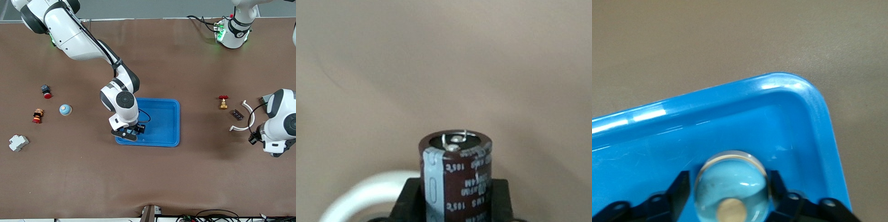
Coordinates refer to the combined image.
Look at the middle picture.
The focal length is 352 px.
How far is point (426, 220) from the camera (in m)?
0.14
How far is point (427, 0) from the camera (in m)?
0.24
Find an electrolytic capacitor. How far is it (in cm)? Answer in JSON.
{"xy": [455, 192], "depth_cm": 13.3}
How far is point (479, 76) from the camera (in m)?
0.24
